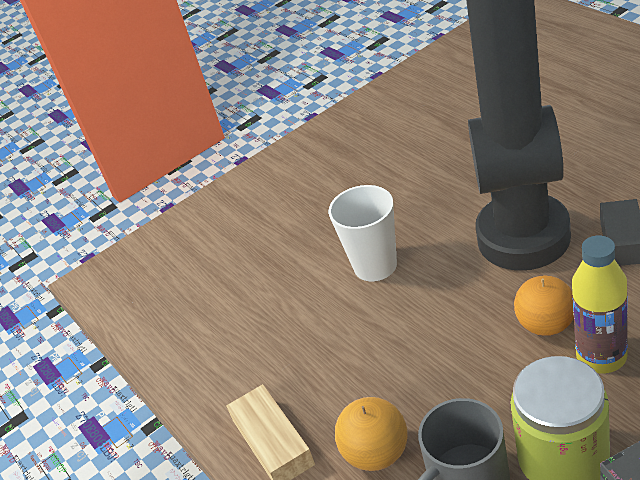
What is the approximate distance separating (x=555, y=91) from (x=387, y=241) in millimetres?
413

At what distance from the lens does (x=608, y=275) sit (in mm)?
899

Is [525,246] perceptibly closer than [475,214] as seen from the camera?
Yes

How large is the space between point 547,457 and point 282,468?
26.4cm

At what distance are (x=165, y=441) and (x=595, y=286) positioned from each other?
1.14 m

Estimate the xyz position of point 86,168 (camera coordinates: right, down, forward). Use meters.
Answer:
(-0.639, -0.196, 2.593)

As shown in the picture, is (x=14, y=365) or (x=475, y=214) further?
(x=14, y=365)

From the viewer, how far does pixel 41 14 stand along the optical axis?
2090 mm

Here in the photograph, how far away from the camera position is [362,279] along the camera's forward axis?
1.16 meters

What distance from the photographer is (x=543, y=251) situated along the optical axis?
1087 mm

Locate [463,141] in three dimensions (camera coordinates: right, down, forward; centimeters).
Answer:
(19.9, -13.7, 131.5)

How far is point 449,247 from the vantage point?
1166 millimetres

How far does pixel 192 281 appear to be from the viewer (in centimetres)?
122.3

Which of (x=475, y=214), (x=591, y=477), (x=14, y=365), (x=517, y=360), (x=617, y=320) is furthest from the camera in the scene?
(x=14, y=365)

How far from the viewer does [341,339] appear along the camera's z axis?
1.09m

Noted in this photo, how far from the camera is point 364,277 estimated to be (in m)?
1.15

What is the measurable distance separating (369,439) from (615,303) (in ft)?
0.89
